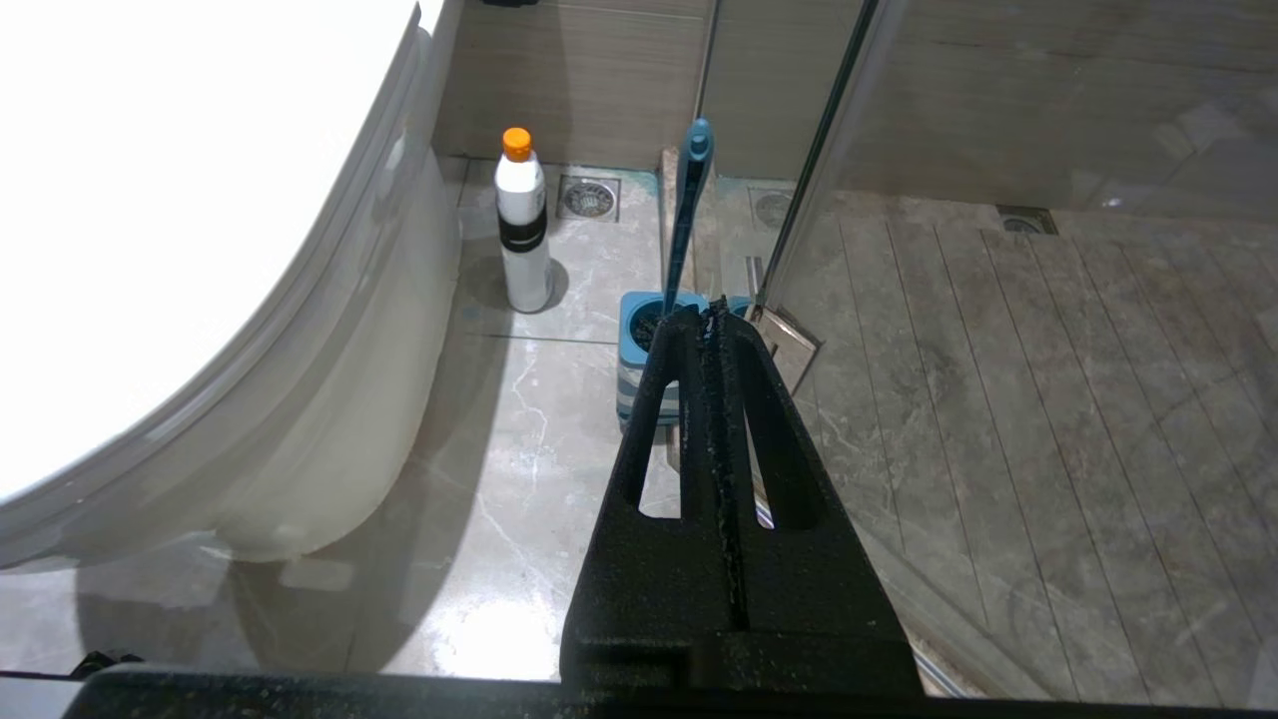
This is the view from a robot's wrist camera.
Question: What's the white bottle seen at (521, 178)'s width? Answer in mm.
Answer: Maybe 58 mm.

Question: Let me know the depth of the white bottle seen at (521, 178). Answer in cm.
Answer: 73.9 cm or so.

